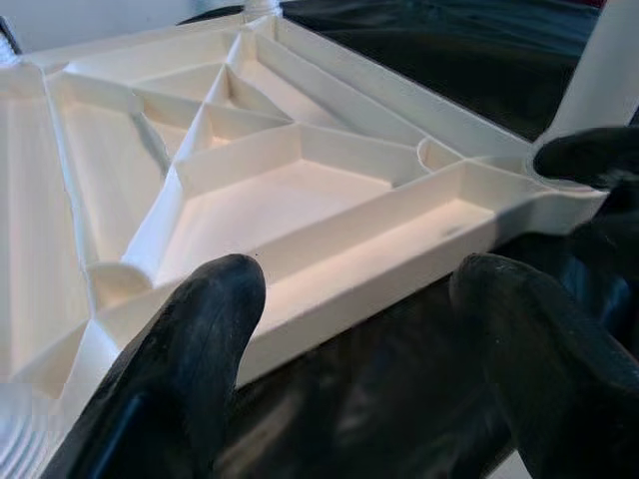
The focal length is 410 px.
Operator: Does the surface at (236,318) lie beyond 40 mm of the camera?
Robot: Yep
Operator: Measured from the camera, is the surface at (335,337) farther than the surface at (43,31)?
Robot: Nope
Operator: Which one is less deep in the scene, the surface at (133,100) or the surface at (337,394)?
Robot: surface at (337,394)
Operator: Estimate the camera's range to the surface at (428,437). [mm] Just the number.
Robot: 168
Operator: How far is the surface at (437,456) from me, looking through this camera in mm? Just the number.
Robot: 163
